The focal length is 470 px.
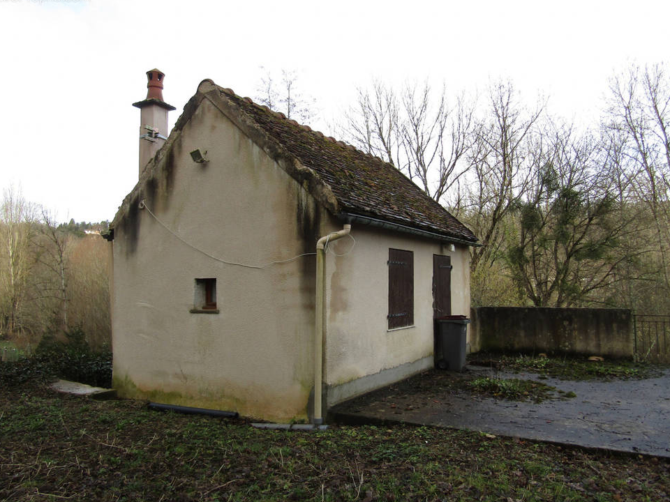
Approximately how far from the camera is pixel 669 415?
6336 millimetres

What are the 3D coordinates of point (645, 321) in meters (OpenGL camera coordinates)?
(8.44, -1.92, -12.54)

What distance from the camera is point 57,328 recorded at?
17970 mm

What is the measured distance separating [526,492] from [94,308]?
68.4 ft

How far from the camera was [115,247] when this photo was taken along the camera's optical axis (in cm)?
890

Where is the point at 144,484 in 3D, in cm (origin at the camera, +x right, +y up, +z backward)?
(-174, -214, -427)

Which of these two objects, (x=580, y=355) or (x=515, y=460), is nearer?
(x=515, y=460)

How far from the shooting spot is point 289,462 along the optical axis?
467 centimetres

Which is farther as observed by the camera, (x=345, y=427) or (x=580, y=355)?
(x=580, y=355)

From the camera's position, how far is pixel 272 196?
23.1 feet

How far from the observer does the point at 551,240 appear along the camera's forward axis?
618 inches

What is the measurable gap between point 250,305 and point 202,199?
2059 millimetres

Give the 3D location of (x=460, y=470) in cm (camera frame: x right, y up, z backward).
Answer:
(118, -206, -436)

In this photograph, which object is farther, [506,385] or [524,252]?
[524,252]

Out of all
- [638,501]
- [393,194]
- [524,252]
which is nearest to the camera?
[638,501]

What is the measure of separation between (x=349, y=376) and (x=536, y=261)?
12.1 meters

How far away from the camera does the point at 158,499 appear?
3959 mm

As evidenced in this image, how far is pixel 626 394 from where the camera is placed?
7.68 meters

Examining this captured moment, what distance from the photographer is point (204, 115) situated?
25.7 feet

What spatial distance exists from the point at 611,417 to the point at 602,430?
79 cm

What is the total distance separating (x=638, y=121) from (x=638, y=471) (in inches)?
603

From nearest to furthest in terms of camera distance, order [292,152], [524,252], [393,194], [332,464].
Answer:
[332,464], [292,152], [393,194], [524,252]

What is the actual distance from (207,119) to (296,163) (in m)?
2.03
